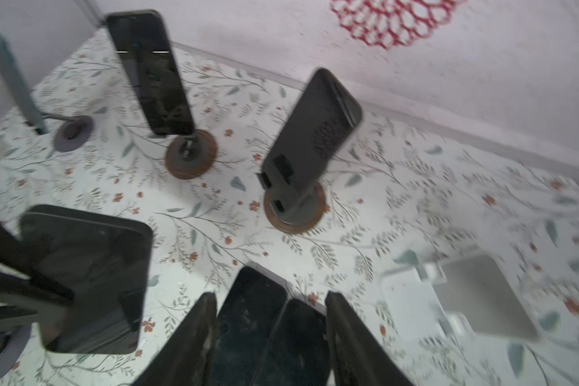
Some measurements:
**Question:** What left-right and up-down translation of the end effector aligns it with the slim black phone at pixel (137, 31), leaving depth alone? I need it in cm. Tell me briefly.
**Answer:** Approximately 15.1cm left and 10.5cm up.

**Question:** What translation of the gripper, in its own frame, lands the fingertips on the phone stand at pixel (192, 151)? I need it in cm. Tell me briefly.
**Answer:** Move the gripper 13.2cm left, 5.9cm down and 30.8cm forward.

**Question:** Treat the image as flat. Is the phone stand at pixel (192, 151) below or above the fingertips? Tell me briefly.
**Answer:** The phone stand at pixel (192, 151) appears above the fingertips in the image.

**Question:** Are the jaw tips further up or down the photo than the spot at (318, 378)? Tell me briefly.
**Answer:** In the photo, the jaw tips appear further up.

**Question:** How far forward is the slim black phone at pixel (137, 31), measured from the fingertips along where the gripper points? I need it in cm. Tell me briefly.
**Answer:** Approximately 24.5cm.

